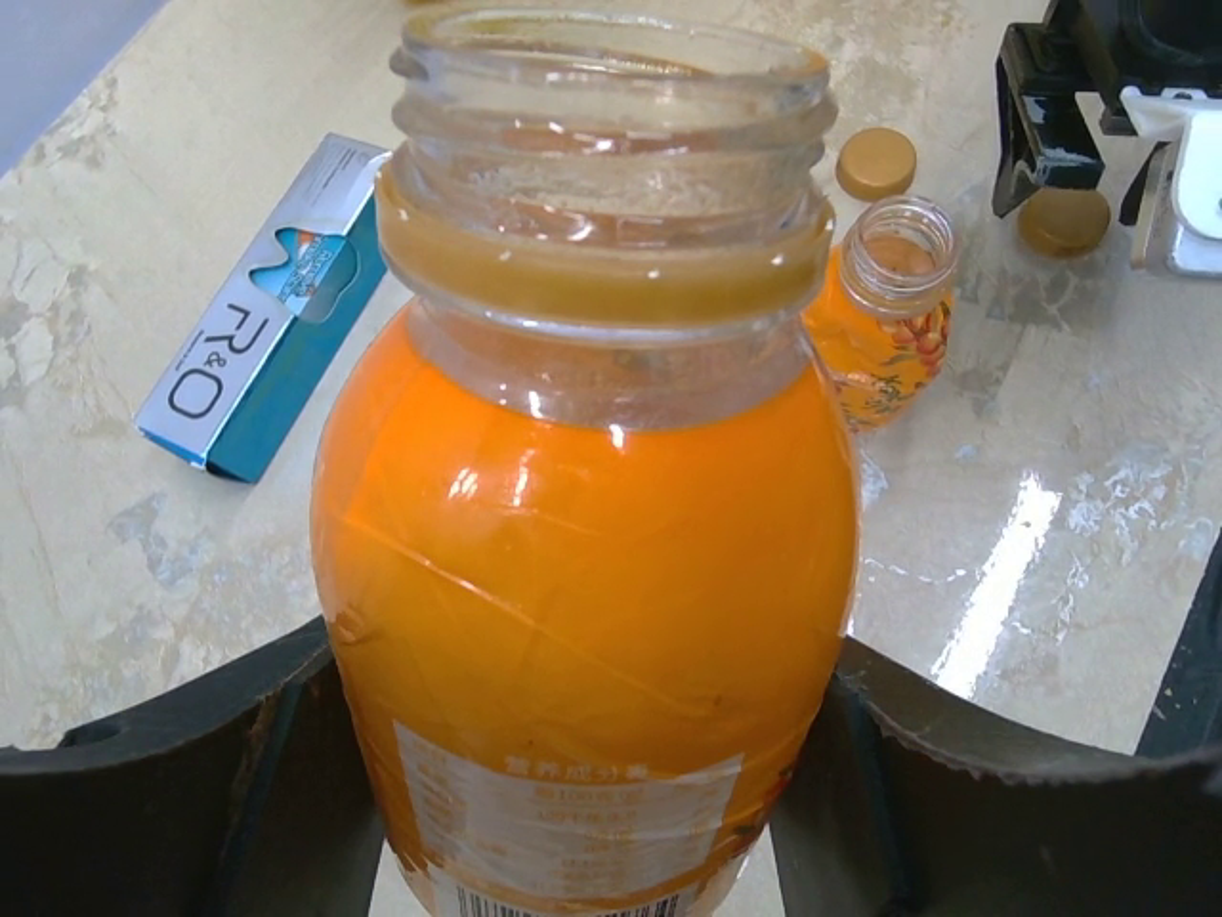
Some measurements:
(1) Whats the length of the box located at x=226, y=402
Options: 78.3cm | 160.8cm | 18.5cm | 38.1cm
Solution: 18.5cm
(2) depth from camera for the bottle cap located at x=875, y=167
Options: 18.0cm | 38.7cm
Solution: 38.7cm
